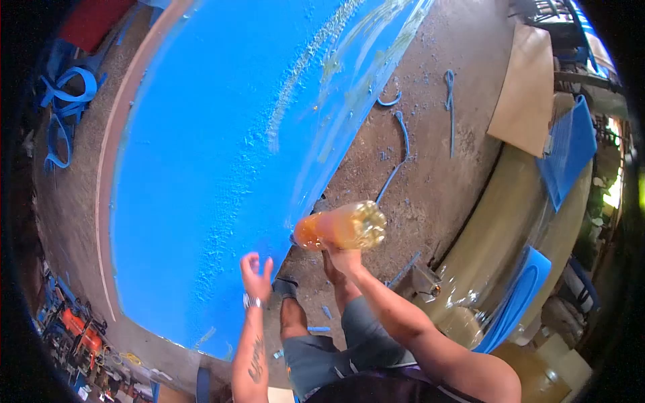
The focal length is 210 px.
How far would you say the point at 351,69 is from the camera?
45.5 cm

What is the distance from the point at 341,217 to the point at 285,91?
322mm

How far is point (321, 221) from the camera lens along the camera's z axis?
0.400 meters

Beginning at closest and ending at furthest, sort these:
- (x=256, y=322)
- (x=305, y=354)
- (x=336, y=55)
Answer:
(x=256, y=322)
(x=336, y=55)
(x=305, y=354)

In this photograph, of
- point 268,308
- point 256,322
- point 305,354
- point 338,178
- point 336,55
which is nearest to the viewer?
point 256,322

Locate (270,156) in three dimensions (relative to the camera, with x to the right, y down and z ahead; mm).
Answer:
(-134, -107, 482)

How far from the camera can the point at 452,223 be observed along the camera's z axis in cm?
119.9

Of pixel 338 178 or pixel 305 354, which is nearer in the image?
pixel 305 354

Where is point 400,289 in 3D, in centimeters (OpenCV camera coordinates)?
(52.2, 62.3, 128.1)

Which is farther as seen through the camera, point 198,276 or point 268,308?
point 268,308

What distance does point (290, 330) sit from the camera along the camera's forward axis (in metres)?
0.641

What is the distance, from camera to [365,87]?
47.9cm

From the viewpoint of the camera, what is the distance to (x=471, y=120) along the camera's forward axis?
3.274 ft

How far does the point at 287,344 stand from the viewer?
22.24 inches

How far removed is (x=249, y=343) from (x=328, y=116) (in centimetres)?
55.2

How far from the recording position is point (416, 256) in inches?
48.03

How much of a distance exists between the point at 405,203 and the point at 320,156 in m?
0.714

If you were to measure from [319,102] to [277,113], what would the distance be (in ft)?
0.349

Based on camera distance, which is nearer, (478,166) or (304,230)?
(304,230)

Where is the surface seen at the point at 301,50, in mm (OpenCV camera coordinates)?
(-60, -368, 406)

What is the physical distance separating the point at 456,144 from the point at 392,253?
0.769m

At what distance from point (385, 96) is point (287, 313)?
3.495ft

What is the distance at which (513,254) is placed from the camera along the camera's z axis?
2.807 ft
